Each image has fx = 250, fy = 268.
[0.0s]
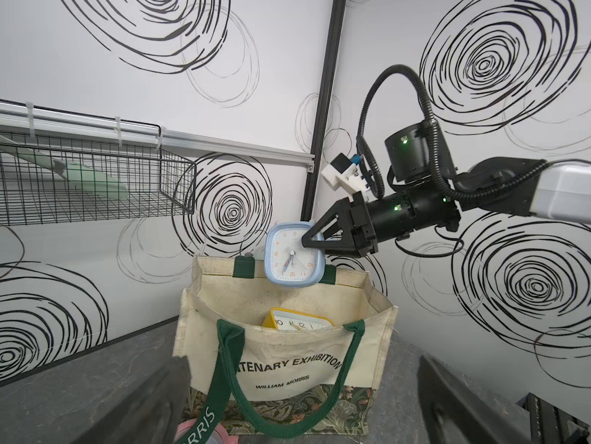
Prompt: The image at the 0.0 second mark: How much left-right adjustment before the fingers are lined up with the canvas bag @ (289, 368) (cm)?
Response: 1.9cm left

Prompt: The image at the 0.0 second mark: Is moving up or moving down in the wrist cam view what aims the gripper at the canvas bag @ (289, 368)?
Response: down

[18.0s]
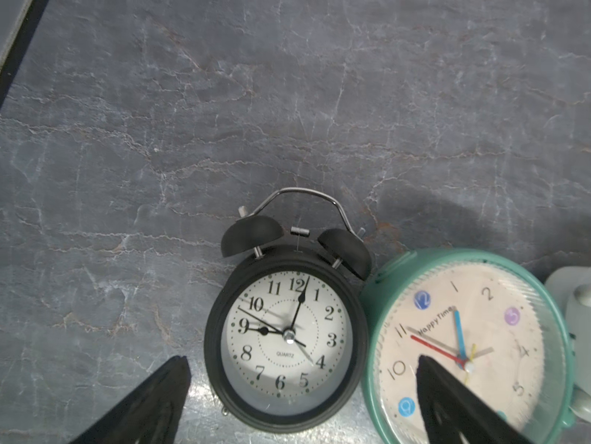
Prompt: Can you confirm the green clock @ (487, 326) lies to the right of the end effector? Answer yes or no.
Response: yes

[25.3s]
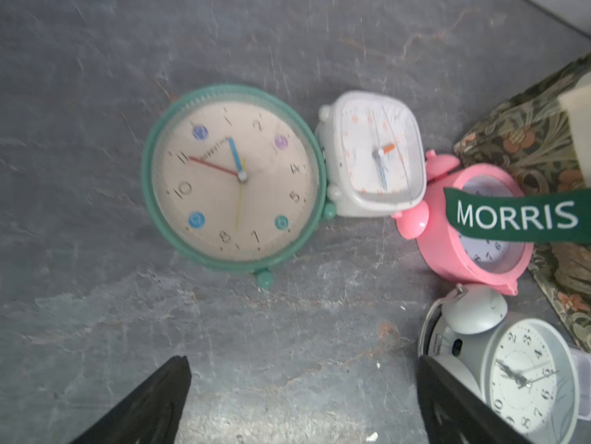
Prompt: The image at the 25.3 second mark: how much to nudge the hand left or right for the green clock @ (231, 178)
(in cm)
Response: 5.0cm left

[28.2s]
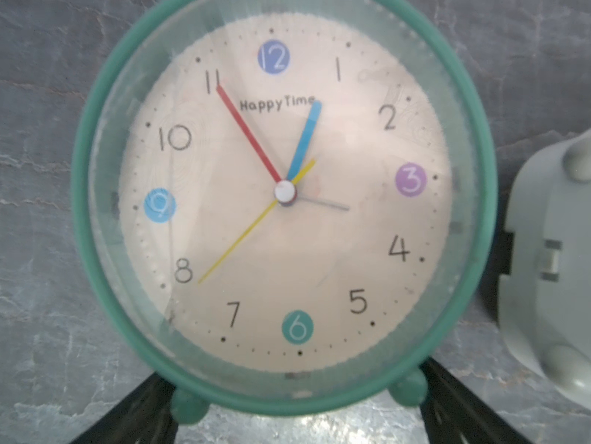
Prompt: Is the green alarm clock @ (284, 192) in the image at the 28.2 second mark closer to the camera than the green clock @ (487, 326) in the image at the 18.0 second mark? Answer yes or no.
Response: yes

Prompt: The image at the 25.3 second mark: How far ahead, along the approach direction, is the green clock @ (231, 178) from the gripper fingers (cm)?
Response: about 10.9cm

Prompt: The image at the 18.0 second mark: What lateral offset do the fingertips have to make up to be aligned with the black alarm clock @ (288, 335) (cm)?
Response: 0.7cm left

